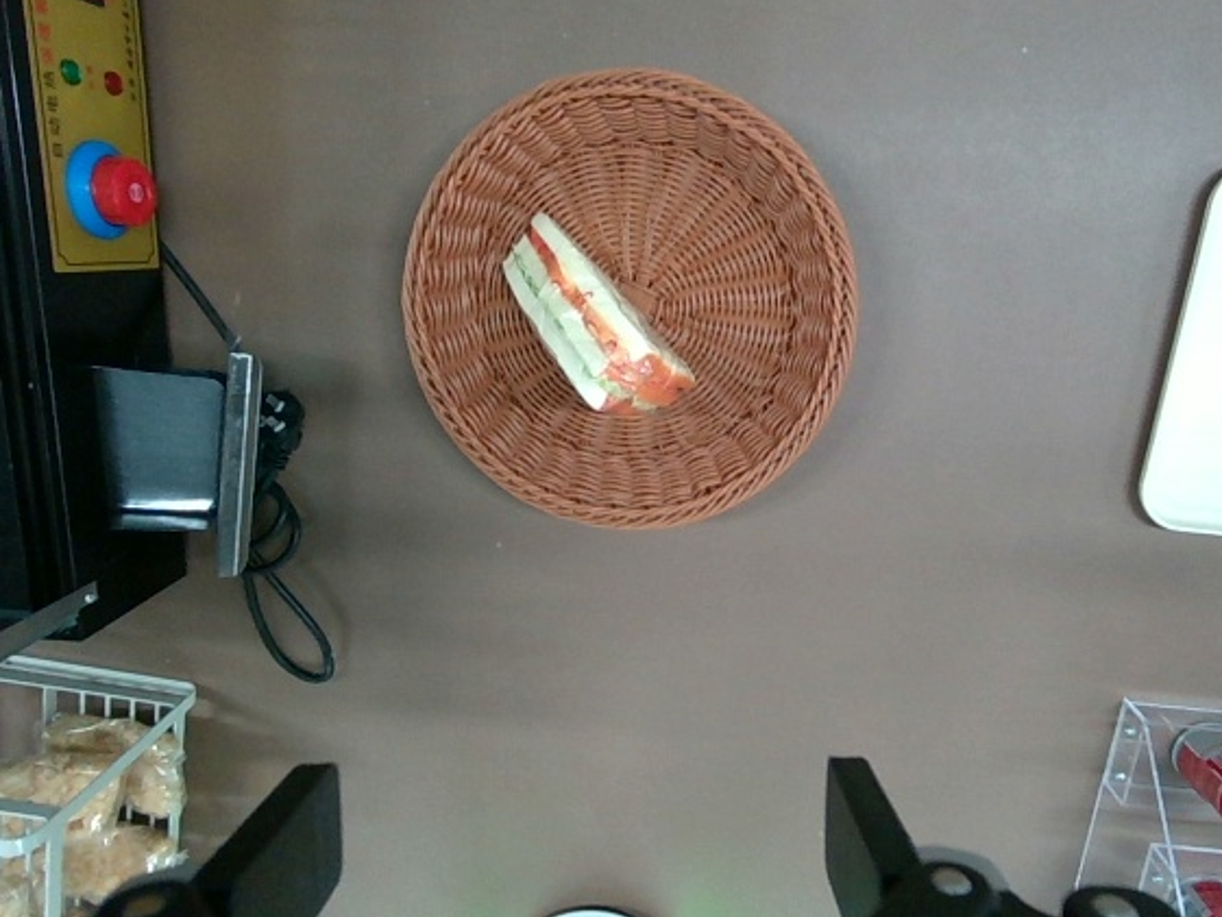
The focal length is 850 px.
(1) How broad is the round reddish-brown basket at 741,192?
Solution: approximately 29.3 cm
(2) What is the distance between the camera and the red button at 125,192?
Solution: approximately 50.7 cm
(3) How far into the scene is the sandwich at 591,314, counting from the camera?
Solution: approximately 49.9 cm
